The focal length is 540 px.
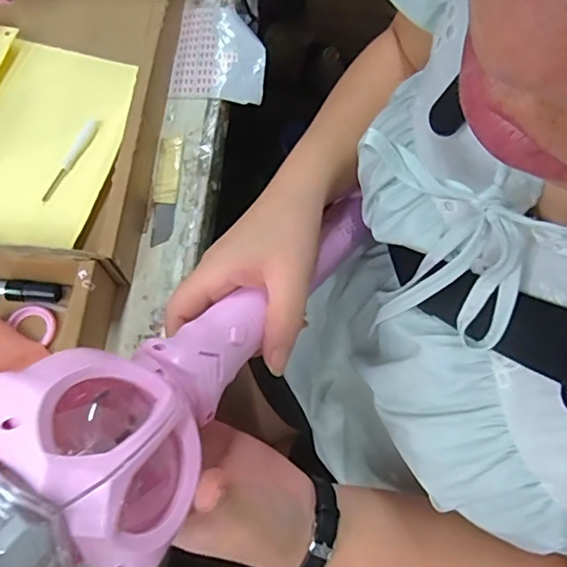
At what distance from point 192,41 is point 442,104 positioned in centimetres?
34.1

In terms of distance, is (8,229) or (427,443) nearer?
(427,443)

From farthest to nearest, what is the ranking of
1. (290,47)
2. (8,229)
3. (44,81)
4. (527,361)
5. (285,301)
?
(290,47) → (44,81) → (8,229) → (285,301) → (527,361)

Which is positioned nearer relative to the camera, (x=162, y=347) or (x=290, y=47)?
(x=162, y=347)

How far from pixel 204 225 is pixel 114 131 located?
0.401 feet

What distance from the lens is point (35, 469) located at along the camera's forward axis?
205mm

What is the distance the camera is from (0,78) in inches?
19.23

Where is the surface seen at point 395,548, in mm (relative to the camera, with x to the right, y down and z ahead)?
(64, 153, 321)

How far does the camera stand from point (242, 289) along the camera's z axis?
32.0cm

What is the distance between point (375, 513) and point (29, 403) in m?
0.216

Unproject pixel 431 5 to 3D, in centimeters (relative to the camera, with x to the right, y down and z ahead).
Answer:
(8.1, -15.3, 29.2)

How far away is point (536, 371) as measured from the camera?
0.241 metres

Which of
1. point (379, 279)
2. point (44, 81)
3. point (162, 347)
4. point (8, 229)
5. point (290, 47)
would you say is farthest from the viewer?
point (290, 47)

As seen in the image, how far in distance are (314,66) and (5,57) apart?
64.1 cm

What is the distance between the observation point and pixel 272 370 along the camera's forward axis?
0.312m

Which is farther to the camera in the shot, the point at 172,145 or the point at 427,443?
the point at 172,145

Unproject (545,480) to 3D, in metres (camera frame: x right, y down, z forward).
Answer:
(0.113, 0.084, 0.239)

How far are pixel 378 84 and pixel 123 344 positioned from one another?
271 millimetres

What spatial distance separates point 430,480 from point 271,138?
2.769ft

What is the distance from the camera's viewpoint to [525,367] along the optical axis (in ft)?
0.807

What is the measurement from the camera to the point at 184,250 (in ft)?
1.461

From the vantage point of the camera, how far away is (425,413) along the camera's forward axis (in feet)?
0.939

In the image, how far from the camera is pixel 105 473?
20.8 cm
